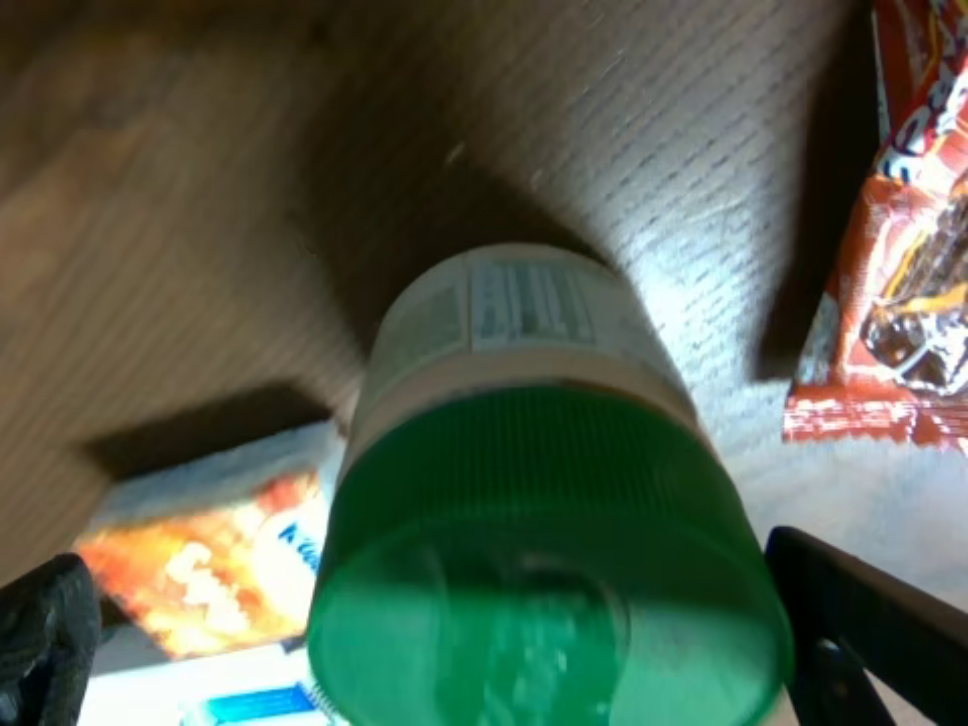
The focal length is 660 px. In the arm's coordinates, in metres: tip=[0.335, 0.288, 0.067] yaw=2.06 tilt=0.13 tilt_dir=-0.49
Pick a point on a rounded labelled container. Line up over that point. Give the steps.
Rounded labelled container: at (547, 595)
Spot straight below the gripper: (412, 600)
Error right in the picture ~ 0.018 m
Error up in the picture ~ 0.012 m
Picture right, in the arm's axes = (cos(yaw), sin(yaw)) = (cos(2.06), sin(2.06)) = (-0.470, 0.883)
Picture up, in the arm's axes = (-sin(yaw), cos(yaw)) = (-0.883, -0.470)
Move = error right * picture right + error up * picture up = 0.018 * (-0.470, 0.883) + 0.012 * (-0.883, -0.470) = (-0.019, 0.010) m
New position = tip + move = (0.335, 0.288) + (-0.019, 0.010) = (0.316, 0.298) m
Length of the move = sqrt((-0.019)**2 + 0.010**2) = 0.021 m
Lined up before moving (within 0.02 m)? 0.021 >= 0.02, so no
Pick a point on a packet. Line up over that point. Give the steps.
Packet: at (932, 359)
Spot straight below the gripper: (412, 600)
Error right in the picture ~ 0.096 m
Error up in the picture ~ 0.015 m
Picture right, in the arm's axes = (cos(yaw), sin(yaw)) = (cos(2.06), sin(2.06)) = (-0.470, 0.883)
Picture up, in the arm's axes = (-sin(yaw), cos(yaw)) = (-0.883, -0.470)
Move = error right * picture right + error up * picture up = 0.096 * (-0.470, 0.883) + 0.015 * (-0.883, -0.470) = (-0.058, 0.078) m
New position = tip + move = (0.335, 0.288) + (-0.058, 0.078) = (0.277, 0.366) m
Length of the move = sqrt((-0.058)**2 + 0.078**2) = 0.097 m
Lined up before moving (within 0.02 m)? 0.097 >= 0.02, so no
